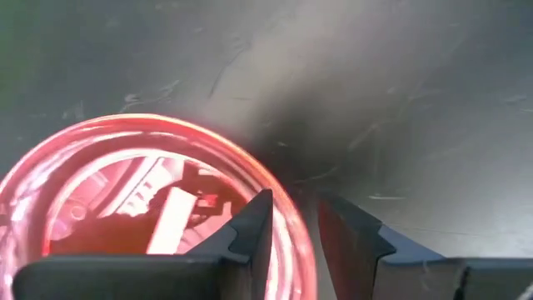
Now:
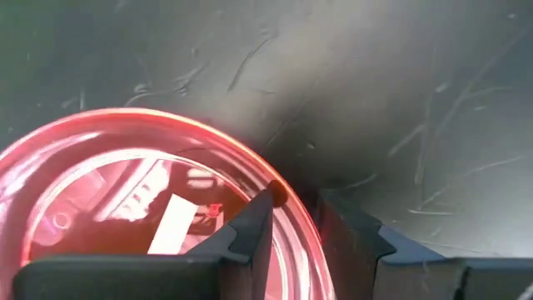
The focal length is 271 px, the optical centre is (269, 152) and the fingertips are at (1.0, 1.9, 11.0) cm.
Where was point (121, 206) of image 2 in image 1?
[125, 203]
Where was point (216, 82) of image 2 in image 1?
[196, 91]
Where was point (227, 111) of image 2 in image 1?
[209, 116]
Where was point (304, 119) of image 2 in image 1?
[276, 121]
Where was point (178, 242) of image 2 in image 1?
[177, 236]
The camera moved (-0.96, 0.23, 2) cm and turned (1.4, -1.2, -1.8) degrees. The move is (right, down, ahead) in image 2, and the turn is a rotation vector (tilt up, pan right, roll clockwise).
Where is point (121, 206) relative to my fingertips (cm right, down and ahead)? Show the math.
Match in image 1: (125, 203)
Lens distortion: small
Without the rotation = (125, 203) rotated by (-1.4, 1.2, 1.8) degrees = (130, 205)
Shift in x = 130 - 121 = 9 px, too small to triangulate
Estimated depth ≈ 13.0 cm
Right of the camera = (x - centre x) · depth / focal length = (121 - 269) · 13.0 / 271 = -7.1 cm
Down from the camera = (y - centre y) · depth / focal length = (206 - 152) · 13.0 / 271 = 2.6 cm
From the fingertips = (right, down, depth) - fingertips = (-7.1, 2.6, 13.0) - (1.0, 1.9, 11.0) = (-8.1, 0.7, 2.0) cm
Between the fingers? no
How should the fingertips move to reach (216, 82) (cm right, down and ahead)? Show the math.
Match in image 1: (196, 91)
Lens distortion: small
Without the rotation = (196, 91) rotated by (-1.4, 1.2, 1.8) degrees = (204, 96)
Shift in y = 96 - 82 = 14 px
Pixels from centre = 96 - 152 = -56 px
Depth = (focal length · move down - pixels from centre · move ahead) / shift = (271 · 0.23 - (-56) · 2) / 14 = (62.33 - (-112)) / 14 = 174.33 / 14 = 12.5 cm
Right of the camera = (x - centre x) · depth / focal length = (216 - 269) · 12.5 / 271 = -2.4 cm
Down from the camera = (y - centre y) · depth / focal length = (82 - 152) · 12.5 / 271 = -3.2 cm
From the fingertips = (right, down, depth) - fingertips = (-2.4, -3.2, 12.5) - (1.0, 1.9, 11.0) = (-3.4, -5.1, 1.5) cm
Between the fingers? no
